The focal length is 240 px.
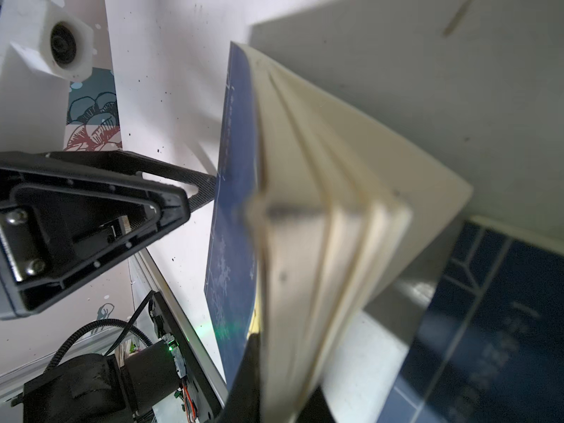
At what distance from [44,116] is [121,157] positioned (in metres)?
0.042

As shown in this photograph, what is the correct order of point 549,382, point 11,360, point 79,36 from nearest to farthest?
point 549,382, point 79,36, point 11,360

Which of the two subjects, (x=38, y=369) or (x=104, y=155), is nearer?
(x=104, y=155)

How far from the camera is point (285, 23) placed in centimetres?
10.0

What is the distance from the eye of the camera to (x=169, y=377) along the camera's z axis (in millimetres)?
296

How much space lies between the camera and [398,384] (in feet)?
0.300

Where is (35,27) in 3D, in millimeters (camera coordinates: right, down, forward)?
(-121, -84, 111)

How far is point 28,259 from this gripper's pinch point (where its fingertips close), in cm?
11.0

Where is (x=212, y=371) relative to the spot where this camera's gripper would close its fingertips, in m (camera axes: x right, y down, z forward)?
(-0.075, 0.120, 0.173)

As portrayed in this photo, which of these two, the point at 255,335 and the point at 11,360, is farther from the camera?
the point at 11,360

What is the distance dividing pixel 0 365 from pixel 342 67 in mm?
772

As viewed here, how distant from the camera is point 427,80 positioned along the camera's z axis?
70mm

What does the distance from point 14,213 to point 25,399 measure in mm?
265

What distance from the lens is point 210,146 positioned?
0.564 ft

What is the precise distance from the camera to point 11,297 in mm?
98

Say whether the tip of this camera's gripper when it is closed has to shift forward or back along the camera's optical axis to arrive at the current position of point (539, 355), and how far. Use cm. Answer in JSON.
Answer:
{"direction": "back", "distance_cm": 3.5}

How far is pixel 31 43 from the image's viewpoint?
11.1 centimetres

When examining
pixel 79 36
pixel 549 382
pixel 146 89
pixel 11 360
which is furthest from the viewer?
pixel 11 360

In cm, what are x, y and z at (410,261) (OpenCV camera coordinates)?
(4.6, 1.7, 8.6)

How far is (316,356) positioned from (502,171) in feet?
0.237

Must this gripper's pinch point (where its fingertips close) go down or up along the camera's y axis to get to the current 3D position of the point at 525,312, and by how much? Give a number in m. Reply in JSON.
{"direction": "up", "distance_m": 0.026}

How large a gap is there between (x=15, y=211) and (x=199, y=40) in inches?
5.23

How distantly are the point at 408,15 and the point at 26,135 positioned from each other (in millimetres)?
186

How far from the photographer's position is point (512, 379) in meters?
0.065

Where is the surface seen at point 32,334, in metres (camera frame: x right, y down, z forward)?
(-0.518, 0.238, 0.480)

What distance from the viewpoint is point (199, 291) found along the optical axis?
24.8cm
